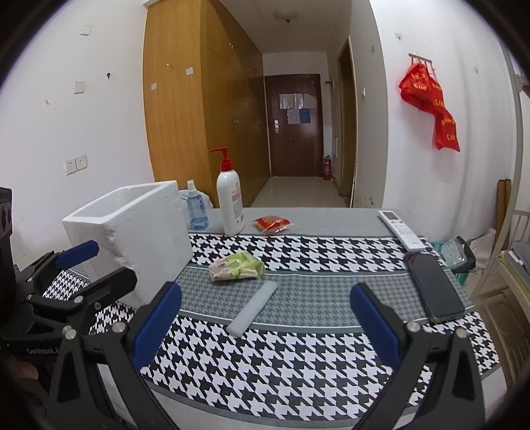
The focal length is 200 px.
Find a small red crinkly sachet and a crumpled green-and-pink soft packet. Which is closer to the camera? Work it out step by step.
Small red crinkly sachet: at (272, 224), depth: about 44.2 cm
Crumpled green-and-pink soft packet: at (237, 266), depth: about 32.0 cm
Comparison: 32.0 < 44.2
Closer to the camera: crumpled green-and-pink soft packet
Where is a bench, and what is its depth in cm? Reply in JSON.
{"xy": [298, 380], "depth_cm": 16.6}
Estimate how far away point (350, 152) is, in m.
2.410
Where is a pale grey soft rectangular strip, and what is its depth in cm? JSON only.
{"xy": [253, 309], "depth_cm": 25.6}
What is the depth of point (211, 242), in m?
0.437
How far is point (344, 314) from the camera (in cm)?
24.2
